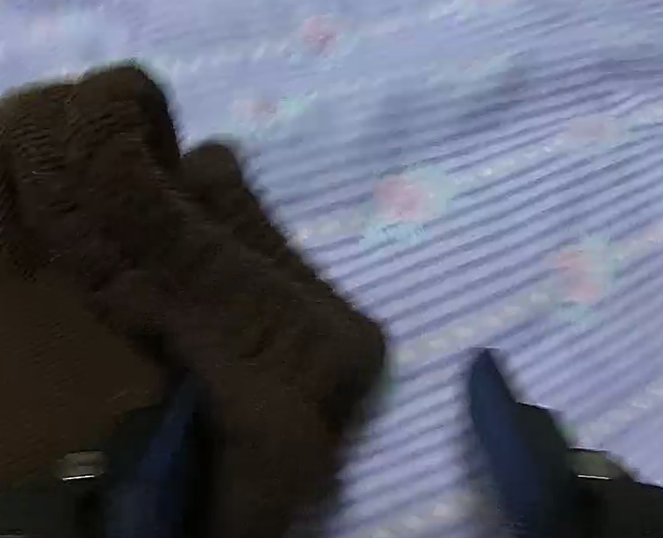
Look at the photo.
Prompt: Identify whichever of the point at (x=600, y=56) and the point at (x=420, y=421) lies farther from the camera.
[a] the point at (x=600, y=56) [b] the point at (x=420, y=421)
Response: a

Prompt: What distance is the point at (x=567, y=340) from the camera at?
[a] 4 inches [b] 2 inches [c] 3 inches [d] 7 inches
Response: d

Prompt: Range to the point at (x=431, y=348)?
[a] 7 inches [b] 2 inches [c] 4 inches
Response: a

